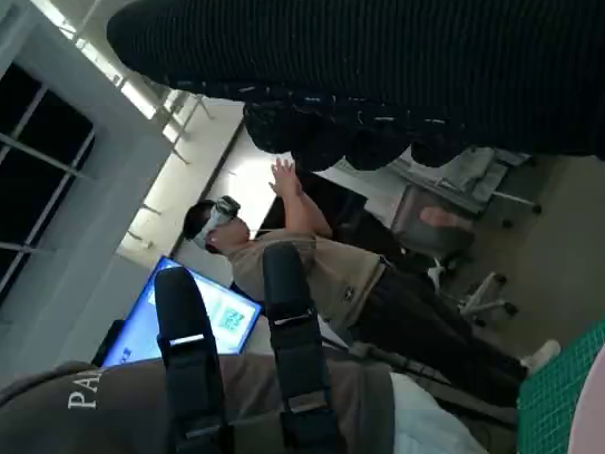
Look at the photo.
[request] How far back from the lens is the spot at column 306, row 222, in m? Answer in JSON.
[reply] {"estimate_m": 1.44}
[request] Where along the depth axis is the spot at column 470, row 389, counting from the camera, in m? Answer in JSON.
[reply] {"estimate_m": 1.34}
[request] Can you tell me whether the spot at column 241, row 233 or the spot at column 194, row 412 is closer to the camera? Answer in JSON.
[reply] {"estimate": "spot at column 194, row 412"}
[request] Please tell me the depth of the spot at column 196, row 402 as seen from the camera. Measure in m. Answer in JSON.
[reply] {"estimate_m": 0.14}
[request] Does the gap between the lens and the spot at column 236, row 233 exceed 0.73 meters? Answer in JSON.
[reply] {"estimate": true}
